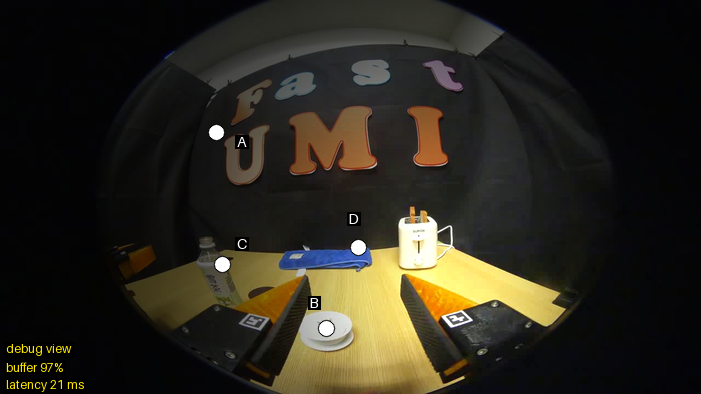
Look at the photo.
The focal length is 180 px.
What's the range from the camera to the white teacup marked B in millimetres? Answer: 189mm.
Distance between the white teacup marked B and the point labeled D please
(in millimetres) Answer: 603mm.
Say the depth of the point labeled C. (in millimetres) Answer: 214mm.
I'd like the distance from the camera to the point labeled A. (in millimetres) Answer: 788mm.
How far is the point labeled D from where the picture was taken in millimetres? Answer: 787mm.
